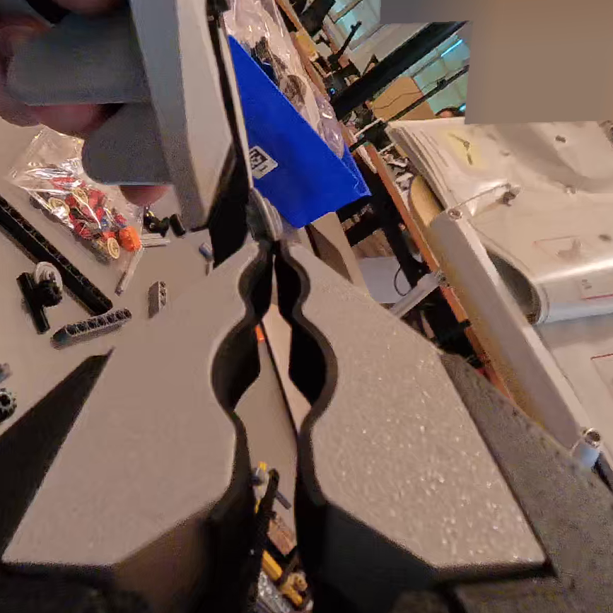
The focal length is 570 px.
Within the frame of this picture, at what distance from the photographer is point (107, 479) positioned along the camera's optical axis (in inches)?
2.83

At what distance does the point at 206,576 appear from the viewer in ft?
0.239

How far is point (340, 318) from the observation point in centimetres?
10.4

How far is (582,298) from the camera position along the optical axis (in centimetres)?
41.2

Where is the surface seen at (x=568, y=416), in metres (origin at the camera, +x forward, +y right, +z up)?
(0.367, 0.162, -0.068)

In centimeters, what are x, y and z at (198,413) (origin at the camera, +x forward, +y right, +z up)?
(8.2, -1.6, -1.6)

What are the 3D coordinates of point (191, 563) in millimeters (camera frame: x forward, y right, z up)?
(69, -14, -31)

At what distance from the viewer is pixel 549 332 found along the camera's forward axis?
414 millimetres

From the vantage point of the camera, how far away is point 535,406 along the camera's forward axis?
1.267 feet

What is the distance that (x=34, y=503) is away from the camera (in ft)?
0.225

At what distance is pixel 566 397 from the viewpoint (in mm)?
372

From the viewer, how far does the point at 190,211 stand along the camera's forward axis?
0.471 ft
